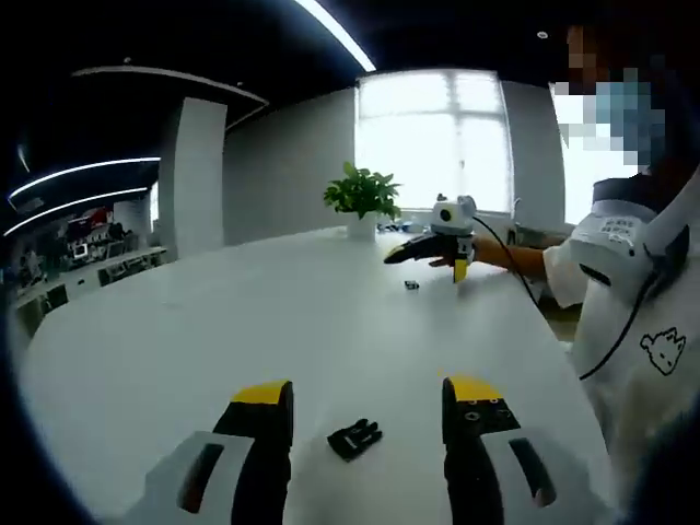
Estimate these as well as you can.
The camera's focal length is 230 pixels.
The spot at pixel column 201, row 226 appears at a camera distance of 274 cm.
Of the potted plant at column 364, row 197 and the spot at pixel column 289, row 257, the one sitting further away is the potted plant at column 364, row 197.
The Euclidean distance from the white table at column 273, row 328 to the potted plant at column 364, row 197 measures 88 cm.
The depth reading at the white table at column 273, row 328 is 26 cm.
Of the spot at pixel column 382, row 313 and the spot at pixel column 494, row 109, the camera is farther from the spot at pixel column 494, row 109.
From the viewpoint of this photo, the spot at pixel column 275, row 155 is 279 cm away.
